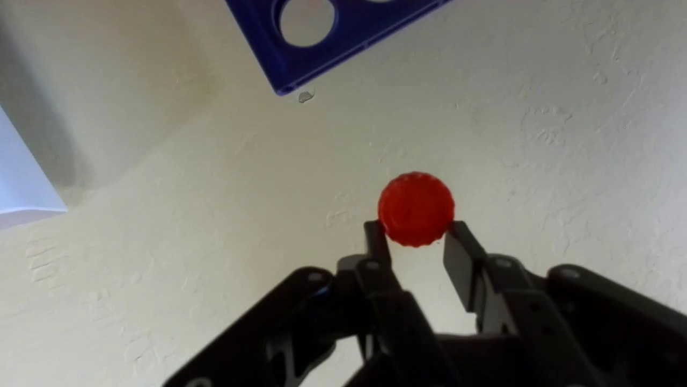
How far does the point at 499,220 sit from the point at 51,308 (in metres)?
0.435

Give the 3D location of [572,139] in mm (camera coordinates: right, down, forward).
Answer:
(198, -50, 345)

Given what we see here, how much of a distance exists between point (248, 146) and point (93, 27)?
0.166 m

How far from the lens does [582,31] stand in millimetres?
333

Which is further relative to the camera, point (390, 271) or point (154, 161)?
point (154, 161)

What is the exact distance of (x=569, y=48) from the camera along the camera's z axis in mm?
335

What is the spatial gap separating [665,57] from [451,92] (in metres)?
0.181

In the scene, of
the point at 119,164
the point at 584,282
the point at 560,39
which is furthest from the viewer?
the point at 119,164

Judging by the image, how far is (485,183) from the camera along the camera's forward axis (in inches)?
13.88

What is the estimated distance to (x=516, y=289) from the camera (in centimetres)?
10.4

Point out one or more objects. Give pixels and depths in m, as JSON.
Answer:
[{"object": "red token", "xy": [416, 208], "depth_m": 0.162}]

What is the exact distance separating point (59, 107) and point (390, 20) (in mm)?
336

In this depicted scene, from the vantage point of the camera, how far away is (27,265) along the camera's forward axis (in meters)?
0.376

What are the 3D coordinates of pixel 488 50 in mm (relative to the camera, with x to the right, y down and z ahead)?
(121, -124, 336)

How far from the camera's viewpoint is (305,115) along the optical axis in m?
0.348

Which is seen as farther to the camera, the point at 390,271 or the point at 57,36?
the point at 57,36

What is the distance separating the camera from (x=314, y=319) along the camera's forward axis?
0.115 meters

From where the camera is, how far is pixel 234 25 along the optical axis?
0.339 metres
